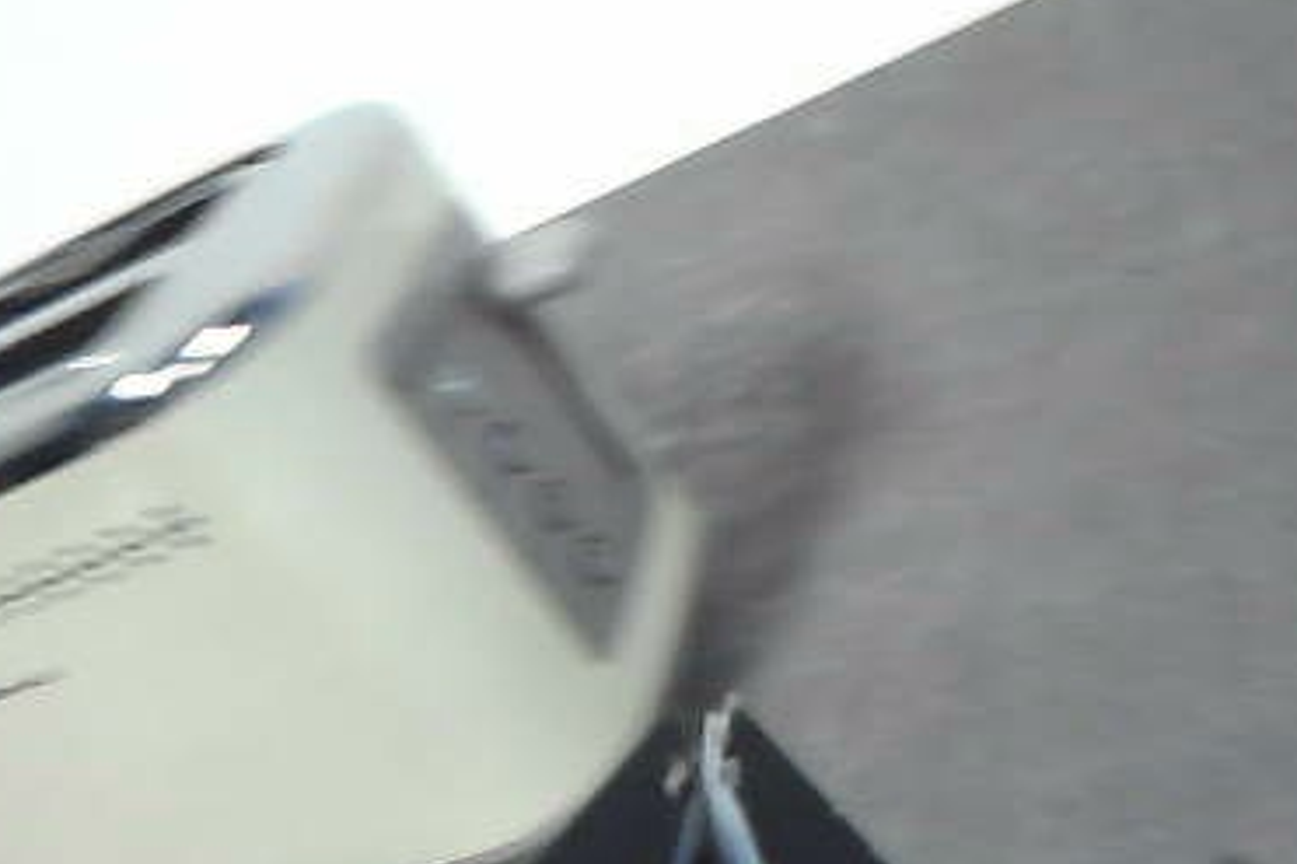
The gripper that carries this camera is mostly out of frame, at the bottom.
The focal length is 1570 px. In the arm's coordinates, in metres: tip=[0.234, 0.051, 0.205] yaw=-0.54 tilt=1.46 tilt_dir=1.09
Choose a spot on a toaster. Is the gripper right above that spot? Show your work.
Toaster: pixel (225, 585)
Where the gripper would land: below the image
Error right in the image ~ -0.153 m
Error up in the image ~ 0.213 m
Image right, in the arm's axes = (cos(yaw), sin(yaw)) = (cos(-0.54), sin(-0.54)) = (0.858, -0.514)
Image up, in the arm's axes = (-sin(yaw), cos(yaw)) = (0.514, 0.858)
Move = error right * image right + error up * image up = -0.153 * (0.858, -0.514) + 0.213 * (0.514, 0.858) = (-0.022, 0.261) m
New position = tip + move = (0.234, 0.051) + (-0.022, 0.261) = (0.212, 0.312) m
Length of the move = sqrt((-0.022)**2 + 0.261**2) = 0.262 m
Lined up (within 0.02 m)? 0.262 >= 0.02, so no
